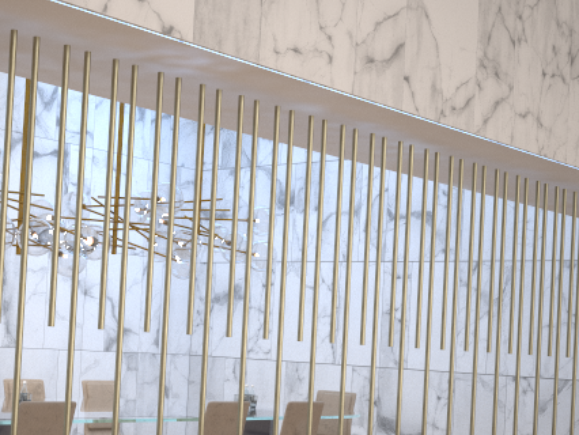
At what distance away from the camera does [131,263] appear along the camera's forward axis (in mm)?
15294

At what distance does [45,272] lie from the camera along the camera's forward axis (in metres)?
14.1

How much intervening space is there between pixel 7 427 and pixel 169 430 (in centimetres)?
686

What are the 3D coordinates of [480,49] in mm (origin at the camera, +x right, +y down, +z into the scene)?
(901, -795, 5974)

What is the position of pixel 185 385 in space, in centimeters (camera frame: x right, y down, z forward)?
(-139, 225, 1605)

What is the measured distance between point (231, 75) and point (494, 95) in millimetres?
1742

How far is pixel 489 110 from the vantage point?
604 centimetres

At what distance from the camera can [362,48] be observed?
5.17 metres

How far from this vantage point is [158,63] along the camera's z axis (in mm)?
4655

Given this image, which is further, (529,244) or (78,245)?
(529,244)

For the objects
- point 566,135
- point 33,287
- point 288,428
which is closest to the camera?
point 566,135

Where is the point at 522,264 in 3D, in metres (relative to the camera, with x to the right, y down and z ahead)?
(1.28, 0.27, 6.88)

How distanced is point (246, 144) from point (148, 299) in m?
11.5

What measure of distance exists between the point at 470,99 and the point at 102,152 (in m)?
9.60

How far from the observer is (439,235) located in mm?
14052

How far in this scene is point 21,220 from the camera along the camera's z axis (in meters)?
9.38

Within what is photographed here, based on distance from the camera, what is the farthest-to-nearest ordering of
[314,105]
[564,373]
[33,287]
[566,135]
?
[33,287], [564,373], [566,135], [314,105]

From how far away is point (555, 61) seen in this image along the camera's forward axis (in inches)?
260

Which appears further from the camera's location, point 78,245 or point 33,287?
point 33,287

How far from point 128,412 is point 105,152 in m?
5.99

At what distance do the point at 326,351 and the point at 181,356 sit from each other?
2252 millimetres

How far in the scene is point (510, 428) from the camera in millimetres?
13236

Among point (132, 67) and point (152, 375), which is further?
point (152, 375)
